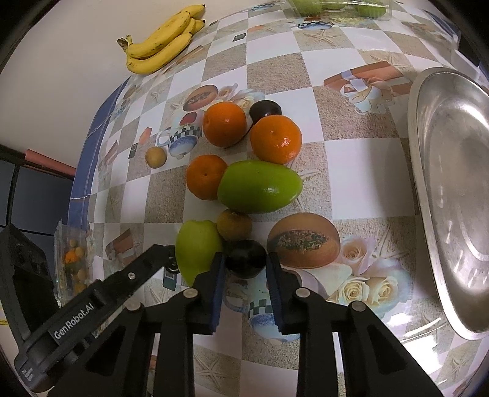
> How far off is the big green fruit at column 252, row 186 from whoever took this picture?
(A) 114 mm (B) 201 mm
A
> Quick one: is the big green fruit at column 252, row 186 under 81 mm wide?
(A) Yes (B) No
A
> What's the biggest dimension of the big green fruit at column 252, row 186?
(A) 35 mm (B) 51 mm
B
